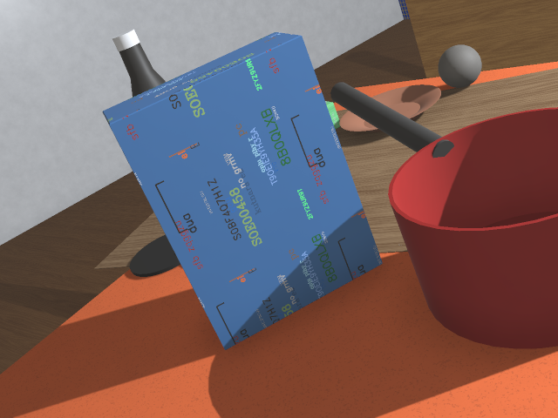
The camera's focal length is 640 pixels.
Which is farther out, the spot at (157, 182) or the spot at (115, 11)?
the spot at (115, 11)
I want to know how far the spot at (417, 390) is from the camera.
about 419 millimetres
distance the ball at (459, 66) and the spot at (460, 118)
about 95 millimetres
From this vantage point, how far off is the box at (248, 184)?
about 498 millimetres
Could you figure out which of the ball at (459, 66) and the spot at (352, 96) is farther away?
the ball at (459, 66)
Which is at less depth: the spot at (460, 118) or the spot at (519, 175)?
the spot at (519, 175)
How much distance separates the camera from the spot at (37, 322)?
about 2570 millimetres
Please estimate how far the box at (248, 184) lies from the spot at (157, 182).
about 71 millimetres
